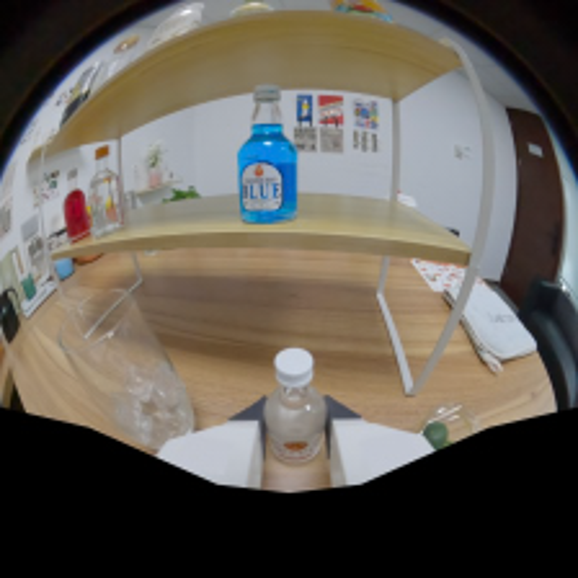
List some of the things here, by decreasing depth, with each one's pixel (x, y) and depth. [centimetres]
1. green potted plant: [192, 192], 124.6 cm
2. blue liquid bottle: [267, 163], 11.8 cm
3. clear glass bottle: [295, 411], 9.5 cm
4. clear glass pitcher: [107, 339], 7.8 cm

